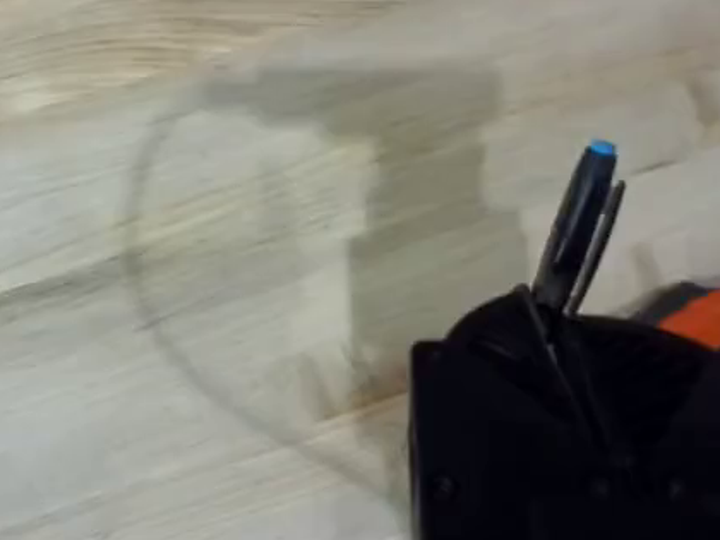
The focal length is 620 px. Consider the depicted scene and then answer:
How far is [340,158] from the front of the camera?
37.7 cm

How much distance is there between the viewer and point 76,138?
37.1 centimetres

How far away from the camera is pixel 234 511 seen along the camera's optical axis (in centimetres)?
40.2

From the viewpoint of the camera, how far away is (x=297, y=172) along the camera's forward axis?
1.239 ft

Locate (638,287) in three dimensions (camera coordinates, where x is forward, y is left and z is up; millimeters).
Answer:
(393, -181, -11)

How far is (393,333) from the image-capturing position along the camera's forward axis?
0.392 metres

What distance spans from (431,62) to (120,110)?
0.182 metres

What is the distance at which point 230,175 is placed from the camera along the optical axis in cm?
37.7

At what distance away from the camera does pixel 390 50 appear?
371 mm

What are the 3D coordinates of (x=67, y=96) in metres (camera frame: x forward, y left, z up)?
(0.369, 0.165, 0.098)

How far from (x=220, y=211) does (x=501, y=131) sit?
0.579 ft

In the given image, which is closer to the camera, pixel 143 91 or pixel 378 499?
pixel 143 91

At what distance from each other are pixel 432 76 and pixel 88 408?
11.40 inches

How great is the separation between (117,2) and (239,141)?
0.099 m

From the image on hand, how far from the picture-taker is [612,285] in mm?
392

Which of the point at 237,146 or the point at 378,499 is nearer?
the point at 237,146

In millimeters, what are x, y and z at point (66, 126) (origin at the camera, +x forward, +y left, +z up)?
(371, 167, 82)

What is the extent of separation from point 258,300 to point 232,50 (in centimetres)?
14.7

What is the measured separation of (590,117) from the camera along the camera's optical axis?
0.379 metres

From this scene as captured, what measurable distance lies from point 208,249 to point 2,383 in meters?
0.146
